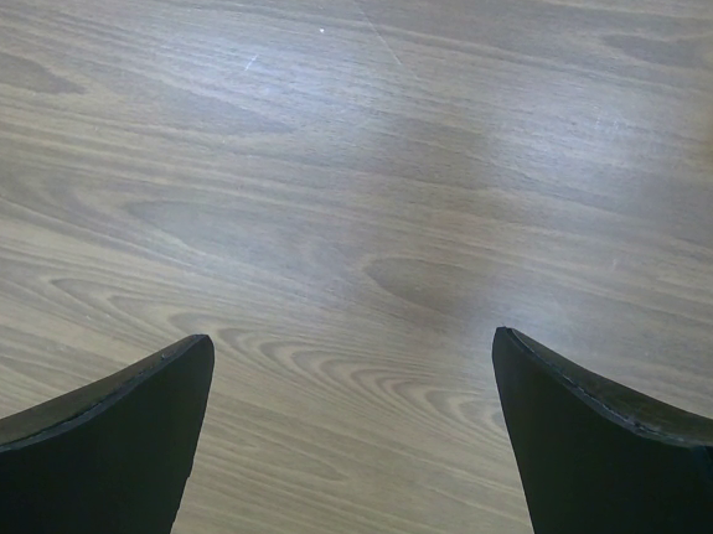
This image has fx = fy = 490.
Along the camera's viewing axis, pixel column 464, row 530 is 31.2 cm out.
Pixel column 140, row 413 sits 10.4 cm from the camera.
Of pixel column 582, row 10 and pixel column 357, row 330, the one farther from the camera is pixel column 357, row 330.
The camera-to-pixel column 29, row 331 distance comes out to 35.3 cm.
